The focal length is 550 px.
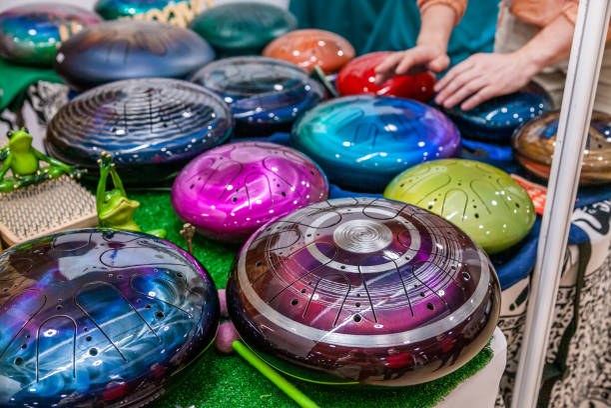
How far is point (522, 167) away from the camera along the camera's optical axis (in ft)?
3.96

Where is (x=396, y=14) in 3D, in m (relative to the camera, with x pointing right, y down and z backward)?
(0.36, -0.76, -2.18)

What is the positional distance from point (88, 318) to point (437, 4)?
1297 millimetres

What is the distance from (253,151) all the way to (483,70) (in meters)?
0.64

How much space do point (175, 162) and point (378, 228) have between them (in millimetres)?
543

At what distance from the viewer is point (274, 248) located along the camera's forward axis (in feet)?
2.44

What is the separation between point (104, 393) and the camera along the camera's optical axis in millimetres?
583

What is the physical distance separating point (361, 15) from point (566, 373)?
176 centimetres

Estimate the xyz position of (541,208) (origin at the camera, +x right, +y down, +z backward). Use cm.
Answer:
(48, 1, -112)

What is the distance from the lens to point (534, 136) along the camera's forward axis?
117cm

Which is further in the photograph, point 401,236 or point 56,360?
point 401,236

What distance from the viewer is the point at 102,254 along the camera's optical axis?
71cm

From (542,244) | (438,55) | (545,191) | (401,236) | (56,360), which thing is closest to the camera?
(56,360)

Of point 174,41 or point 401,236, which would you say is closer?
point 401,236

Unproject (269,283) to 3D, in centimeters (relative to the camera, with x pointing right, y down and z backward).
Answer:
(-5, 10, -69)

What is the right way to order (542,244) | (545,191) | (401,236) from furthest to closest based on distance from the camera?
(545,191) > (542,244) > (401,236)

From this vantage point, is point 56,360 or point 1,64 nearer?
point 56,360

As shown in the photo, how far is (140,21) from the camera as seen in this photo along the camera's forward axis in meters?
1.69

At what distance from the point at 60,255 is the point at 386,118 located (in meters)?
0.71

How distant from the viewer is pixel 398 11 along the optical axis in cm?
219

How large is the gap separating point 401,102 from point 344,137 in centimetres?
19

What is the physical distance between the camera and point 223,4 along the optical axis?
2.05 meters

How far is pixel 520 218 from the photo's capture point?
3.17ft
